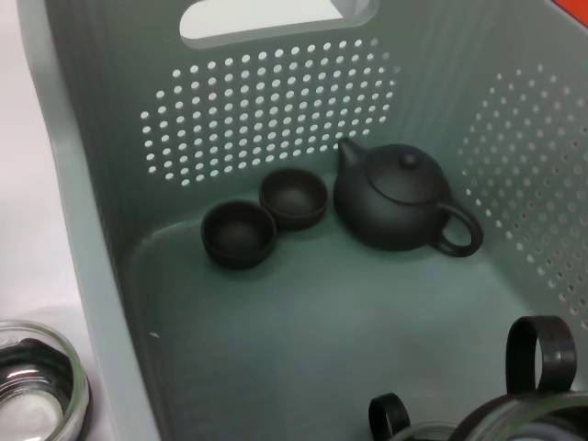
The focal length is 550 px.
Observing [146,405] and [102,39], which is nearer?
[146,405]

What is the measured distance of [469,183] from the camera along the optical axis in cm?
38.7

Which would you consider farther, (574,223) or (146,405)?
(574,223)

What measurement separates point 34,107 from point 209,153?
0.19m

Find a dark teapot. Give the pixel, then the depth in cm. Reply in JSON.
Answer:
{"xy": [400, 197], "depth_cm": 35.1}

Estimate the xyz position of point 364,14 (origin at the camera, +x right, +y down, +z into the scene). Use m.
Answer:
(0.037, -0.119, 0.318)

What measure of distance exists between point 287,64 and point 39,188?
7.86 inches

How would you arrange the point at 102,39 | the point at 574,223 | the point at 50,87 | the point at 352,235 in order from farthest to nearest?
1. the point at 352,235
2. the point at 574,223
3. the point at 102,39
4. the point at 50,87

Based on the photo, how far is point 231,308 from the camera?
34.4cm

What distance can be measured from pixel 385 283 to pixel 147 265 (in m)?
0.15

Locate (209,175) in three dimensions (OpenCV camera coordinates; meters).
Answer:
(-0.059, -0.032, 0.363)

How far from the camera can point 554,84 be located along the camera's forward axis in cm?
30.4

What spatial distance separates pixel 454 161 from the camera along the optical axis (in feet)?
1.29

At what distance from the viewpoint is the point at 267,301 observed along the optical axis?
35.0 centimetres

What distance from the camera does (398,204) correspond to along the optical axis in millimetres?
351

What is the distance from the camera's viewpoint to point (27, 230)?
1.212ft

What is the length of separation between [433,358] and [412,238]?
76mm

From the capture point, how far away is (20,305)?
335 mm
